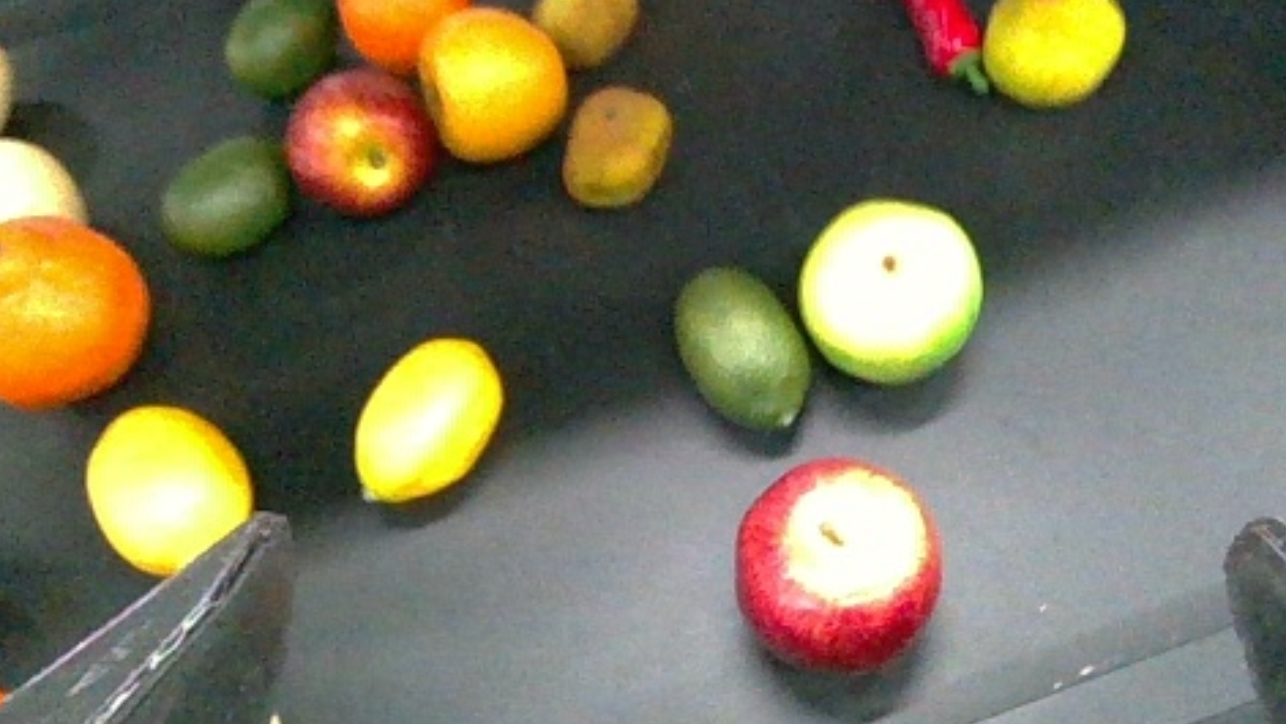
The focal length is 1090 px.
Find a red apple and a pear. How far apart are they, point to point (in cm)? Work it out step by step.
Red apple: at (839, 564), depth: about 41.3 cm
Pear: at (1052, 31), depth: about 58.2 cm
Offset in the image plane: about 28.5 cm
Depth offset = 58.2 - 41.3 = 16.9 cm
Total distance = sqrt(offset in the image plane^2 + depth offset^2) = sqrt(28.5^2 + 16.9^2) = 33.1 cm
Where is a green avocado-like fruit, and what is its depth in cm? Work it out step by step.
Position in the image: (741, 345)
Opposite edges: (692, 276), (792, 426)
Size in pixels = sqrt((792 - 692)^2 + (426 - 276)^2) = 180 px
True size: about 8.7 cm
Depth = focal length * true size / size in pixels = 1090 * 8.7 / 180 = 52.7 cm
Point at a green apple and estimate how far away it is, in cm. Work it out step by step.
Position in the image: (891, 290)
Opposite edges: (802, 270), (979, 314)
Size in pixels = sqrt((979 - 802)^2 + (314 - 270)^2) = 182 px
True size: about 8.4 cm
Depth = focal length * true size / size in pixels = 1090 * 8.4 / 182 = 50.3 cm
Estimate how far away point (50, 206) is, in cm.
60.5
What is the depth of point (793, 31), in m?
0.667
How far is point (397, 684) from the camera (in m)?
0.479
